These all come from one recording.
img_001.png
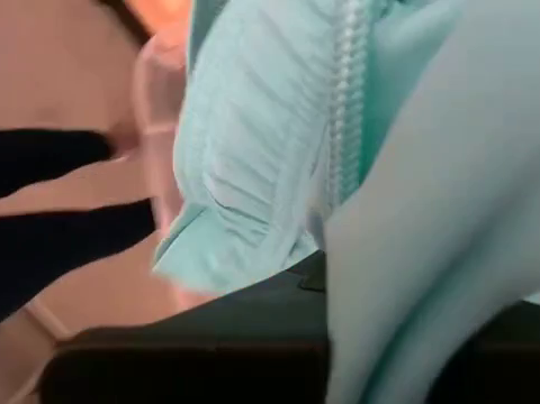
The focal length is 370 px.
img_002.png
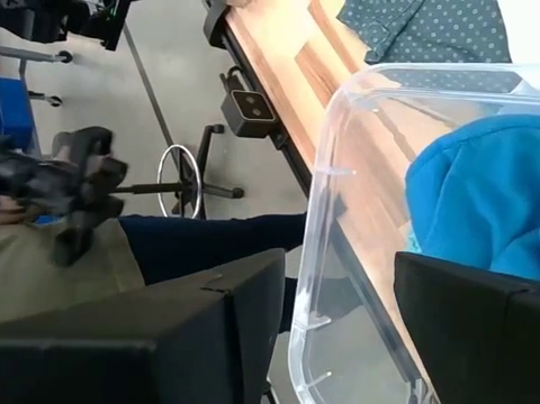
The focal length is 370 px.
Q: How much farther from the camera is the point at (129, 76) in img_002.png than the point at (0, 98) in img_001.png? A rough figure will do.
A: 1.6m
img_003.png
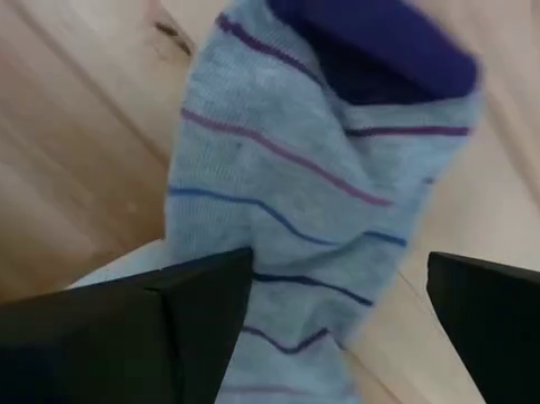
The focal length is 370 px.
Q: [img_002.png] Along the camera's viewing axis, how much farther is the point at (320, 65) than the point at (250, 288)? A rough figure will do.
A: approx. 0.3m
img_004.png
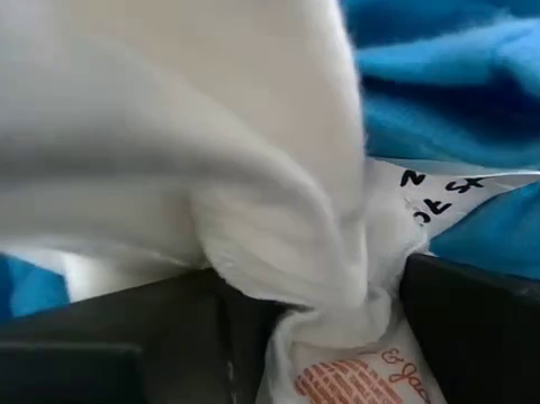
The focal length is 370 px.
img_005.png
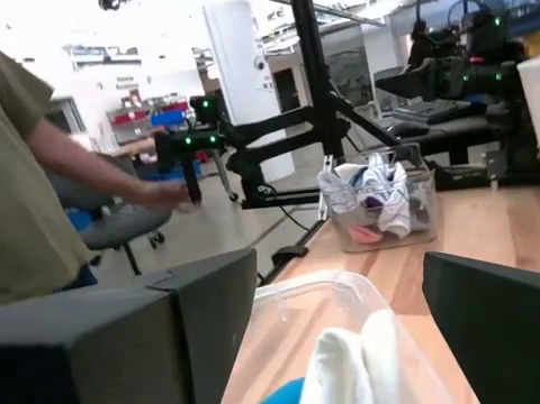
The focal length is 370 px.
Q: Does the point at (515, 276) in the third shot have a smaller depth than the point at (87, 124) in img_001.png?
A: yes
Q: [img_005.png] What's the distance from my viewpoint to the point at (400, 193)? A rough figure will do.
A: approx. 0.5m
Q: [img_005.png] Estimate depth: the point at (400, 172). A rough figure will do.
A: approx. 0.6m
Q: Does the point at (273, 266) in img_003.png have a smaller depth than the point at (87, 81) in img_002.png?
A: yes
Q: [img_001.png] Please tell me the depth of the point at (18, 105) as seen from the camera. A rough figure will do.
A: approx. 1.3m
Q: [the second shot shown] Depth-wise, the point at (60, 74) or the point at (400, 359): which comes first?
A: the point at (400, 359)
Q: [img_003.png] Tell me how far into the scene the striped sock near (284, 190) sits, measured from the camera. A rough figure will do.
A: approx. 0.1m
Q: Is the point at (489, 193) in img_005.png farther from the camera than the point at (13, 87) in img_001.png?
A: no
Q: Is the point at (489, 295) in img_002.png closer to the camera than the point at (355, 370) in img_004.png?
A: yes
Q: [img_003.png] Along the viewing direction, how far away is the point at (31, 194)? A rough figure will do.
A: approx. 0.1m
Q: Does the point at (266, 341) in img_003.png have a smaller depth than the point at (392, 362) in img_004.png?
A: no
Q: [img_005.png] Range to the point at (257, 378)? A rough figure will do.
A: approx. 0.4m
